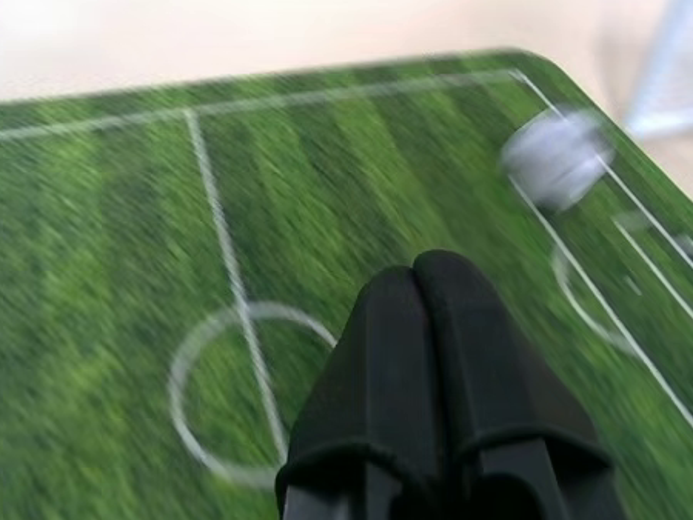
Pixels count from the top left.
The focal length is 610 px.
depth at the field mat at (x=90, y=277)	14 centimeters.
the soccer ball at (x=555, y=159) camera distance	16 centimeters.
farther-by pixel (x=270, y=83) vs pixel (x=589, y=136)	3 centimeters.
z offset pixel (x=441, y=159) from pixel (x=268, y=270)	3 centimeters.
pixel (x=63, y=286) range from camera	14 centimeters.
pixel (x=140, y=485) z-depth	11 centimeters.
pixel (x=87, y=200) depth (from camera)	15 centimeters.
Euclidean the soccer ball at (x=555, y=159)–the field mat at (x=90, y=277)	12 centimeters.
